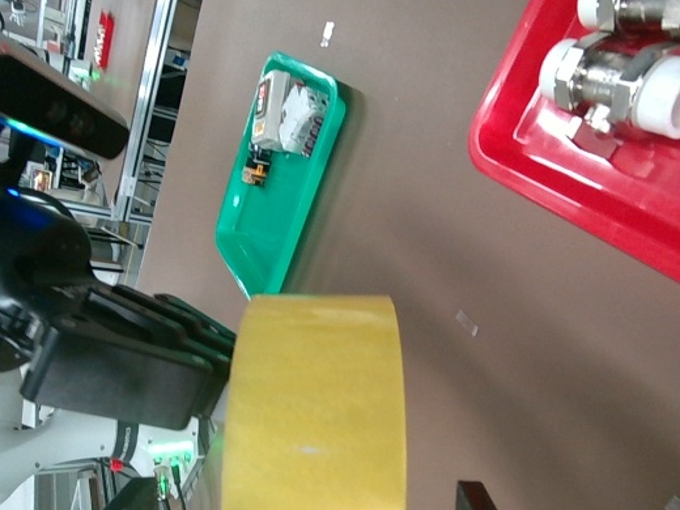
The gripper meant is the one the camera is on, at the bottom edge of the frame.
1. Would you say the plain red tray at pixel 675,202 is left or right of the gripper?
(1) left
(2) right
2
2. Along the approach axis, how far is the plain red tray at pixel 675,202 ahead of the jaws?
(1) 15.5 cm
(2) 29.3 cm
(3) 8.2 cm
(4) 4.3 cm
1
3. Self-check: in my camera frame, up or down to aim at the plain red tray at pixel 675,202?
(1) down
(2) up
2
